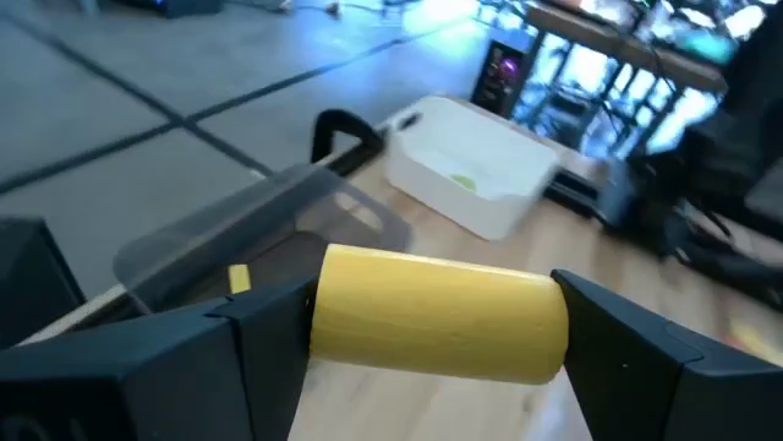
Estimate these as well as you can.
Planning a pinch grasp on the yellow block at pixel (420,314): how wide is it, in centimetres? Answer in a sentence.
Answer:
The width across the yellow block at pixel (420,314) works out to 2.7 cm.
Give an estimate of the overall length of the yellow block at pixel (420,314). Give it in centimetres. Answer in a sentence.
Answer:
The actual length of the yellow block at pixel (420,314) is close to 5.9 cm.
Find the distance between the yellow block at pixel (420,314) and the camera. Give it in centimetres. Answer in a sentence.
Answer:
The distance from the camera to the yellow block at pixel (420,314) is 9.2 cm.
